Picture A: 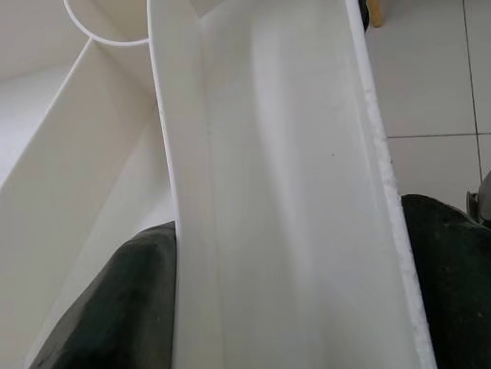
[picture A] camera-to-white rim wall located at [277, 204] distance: 5 inches
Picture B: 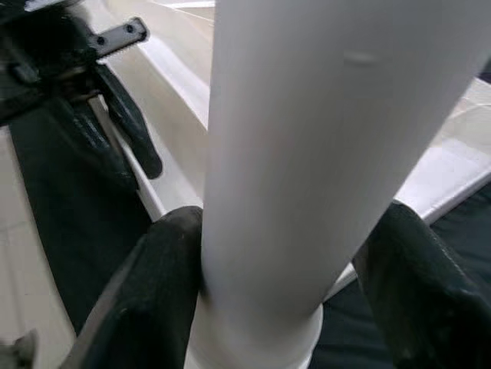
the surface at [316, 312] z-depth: 3 inches
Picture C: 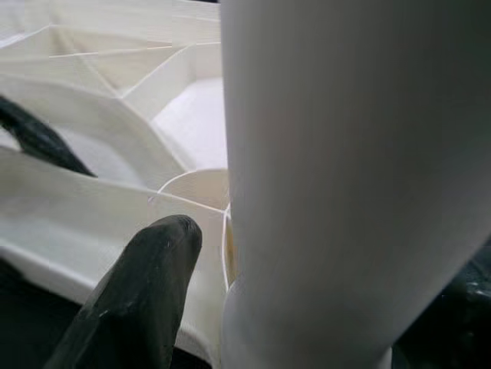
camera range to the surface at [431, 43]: 2 inches
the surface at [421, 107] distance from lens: 2 inches
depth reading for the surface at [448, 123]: 2 inches
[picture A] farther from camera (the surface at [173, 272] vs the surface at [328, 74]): the surface at [328, 74]
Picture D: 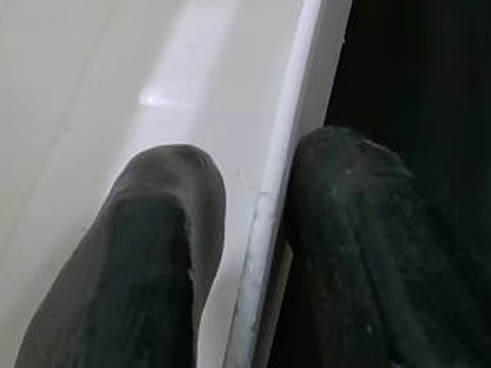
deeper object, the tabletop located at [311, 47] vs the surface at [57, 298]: the tabletop located at [311, 47]
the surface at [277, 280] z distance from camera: 4 inches
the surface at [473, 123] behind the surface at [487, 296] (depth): 4 inches
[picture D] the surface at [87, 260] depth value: 3 inches
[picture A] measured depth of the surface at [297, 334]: 4 inches
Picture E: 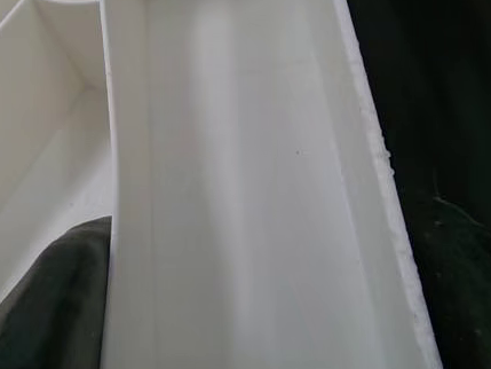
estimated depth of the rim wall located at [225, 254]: 4 inches
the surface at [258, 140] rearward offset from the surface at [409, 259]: 2 inches
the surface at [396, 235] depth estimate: 3 inches
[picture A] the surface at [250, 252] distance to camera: 5 inches
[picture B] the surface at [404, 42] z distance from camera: 2 inches
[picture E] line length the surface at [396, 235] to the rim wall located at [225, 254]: 2 inches
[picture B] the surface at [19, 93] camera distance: 7 inches
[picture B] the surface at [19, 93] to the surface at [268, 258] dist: 7 inches
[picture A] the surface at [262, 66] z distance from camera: 6 inches
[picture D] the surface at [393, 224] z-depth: 3 inches
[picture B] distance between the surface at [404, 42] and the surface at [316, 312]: 3 inches
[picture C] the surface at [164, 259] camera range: 3 inches
